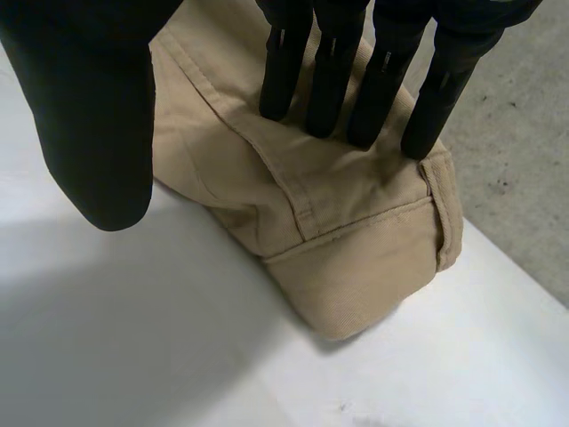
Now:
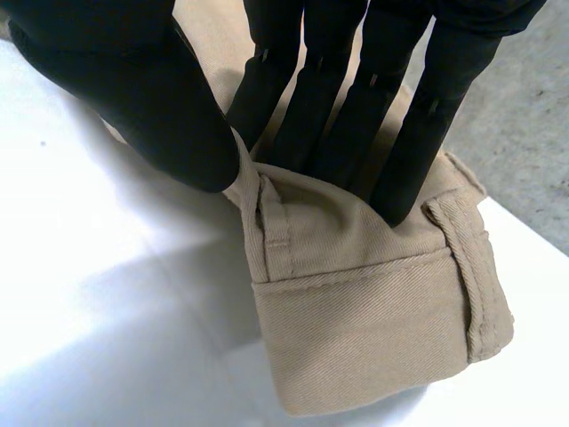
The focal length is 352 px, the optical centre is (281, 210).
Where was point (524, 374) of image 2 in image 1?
[471, 337]
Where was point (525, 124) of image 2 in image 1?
[470, 125]
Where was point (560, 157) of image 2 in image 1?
[498, 157]
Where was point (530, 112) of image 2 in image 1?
[474, 115]
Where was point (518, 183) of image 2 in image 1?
[462, 180]
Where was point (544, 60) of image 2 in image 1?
[488, 69]
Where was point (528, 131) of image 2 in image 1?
[472, 132]
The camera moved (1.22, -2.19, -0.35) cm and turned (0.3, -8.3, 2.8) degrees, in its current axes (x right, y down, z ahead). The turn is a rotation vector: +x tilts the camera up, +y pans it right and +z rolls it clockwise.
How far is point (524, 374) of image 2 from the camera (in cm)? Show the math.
Match in image 1: (471, 337)
Lens distortion: small
Without the rotation = (471, 337) rotated by (-0.3, 8.3, -2.8) degrees = (550, 340)
Disparity in y = 340 − 374 = -34 px
Pixels from centre = 340 − 210 = 130 px
Depth = (focal length × move down − pixels from centre × move ahead) ÷ disparity = (352 × (-2.19) − 130 × (-0.35)) ÷ (-34) = (-770.88 − (-45.5)) ÷ (-34) = -725.38 ÷ (-34) = 21.3 cm
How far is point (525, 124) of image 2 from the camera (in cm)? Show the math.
Match in image 1: (470, 125)
Lens distortion: small
Without the rotation = (470, 125) rotated by (-0.3, 8.3, -2.8) degrees = (536, 108)
Disparity in y = 108 − 124 = -16 px
Pixels from centre = 108 − 210 = -102 px
Depth = (focal length × move down − pixels from centre × move ahead) ÷ disparity = (352 × (-2.19) − (-102) × (-0.35)) ÷ (-16) = (-770.88 − 35.7) ÷ (-16) = -806.58 ÷ (-16) = 50.4 cm
